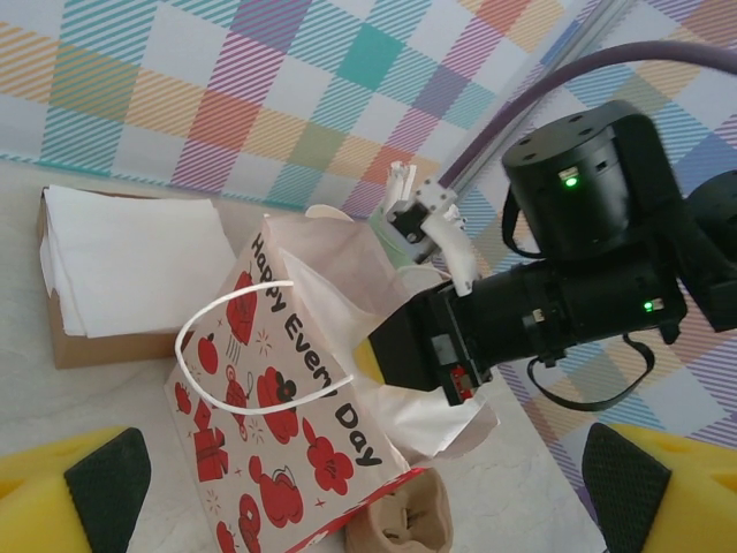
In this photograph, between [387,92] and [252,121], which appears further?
[387,92]

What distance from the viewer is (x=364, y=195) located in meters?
0.957

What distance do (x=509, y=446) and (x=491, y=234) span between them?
0.456 meters

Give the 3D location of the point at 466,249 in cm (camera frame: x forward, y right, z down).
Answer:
(28.3, 6.6, -1.8)

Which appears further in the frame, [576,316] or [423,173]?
[423,173]

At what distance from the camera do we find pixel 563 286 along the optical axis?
0.821 feet

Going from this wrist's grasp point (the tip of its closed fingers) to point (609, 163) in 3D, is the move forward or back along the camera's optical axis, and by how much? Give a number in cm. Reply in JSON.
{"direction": "forward", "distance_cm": 11.8}

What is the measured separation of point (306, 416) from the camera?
319mm

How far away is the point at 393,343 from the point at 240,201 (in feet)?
1.971

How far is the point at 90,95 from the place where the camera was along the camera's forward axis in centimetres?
57.7

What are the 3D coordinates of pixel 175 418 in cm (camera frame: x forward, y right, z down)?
(47.4, -19.7, 14.8)

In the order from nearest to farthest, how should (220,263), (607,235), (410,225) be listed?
1. (607,235)
2. (410,225)
3. (220,263)

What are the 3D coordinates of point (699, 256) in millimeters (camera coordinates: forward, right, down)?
(213, 161, -10)

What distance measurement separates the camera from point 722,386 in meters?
0.684

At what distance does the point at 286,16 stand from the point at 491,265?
64.0 cm

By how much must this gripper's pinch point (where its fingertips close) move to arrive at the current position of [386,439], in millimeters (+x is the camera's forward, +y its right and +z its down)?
(176, 14, 61)

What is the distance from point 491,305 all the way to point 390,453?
0.346 feet

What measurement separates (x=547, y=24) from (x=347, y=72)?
39.0 cm

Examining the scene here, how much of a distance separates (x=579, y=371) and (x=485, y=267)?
11.42 inches

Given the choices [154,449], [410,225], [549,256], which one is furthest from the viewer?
[154,449]

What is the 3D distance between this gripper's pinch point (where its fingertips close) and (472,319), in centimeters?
19.2

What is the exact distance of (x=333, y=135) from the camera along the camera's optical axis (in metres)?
0.797

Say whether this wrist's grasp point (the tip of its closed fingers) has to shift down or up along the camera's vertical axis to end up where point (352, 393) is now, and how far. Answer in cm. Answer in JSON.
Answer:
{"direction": "down", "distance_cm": 3.7}

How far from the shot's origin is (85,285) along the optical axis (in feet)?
1.479

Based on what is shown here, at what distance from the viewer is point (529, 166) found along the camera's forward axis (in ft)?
0.723

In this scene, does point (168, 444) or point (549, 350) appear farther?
point (168, 444)

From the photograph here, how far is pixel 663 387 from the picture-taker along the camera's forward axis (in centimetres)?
74.0
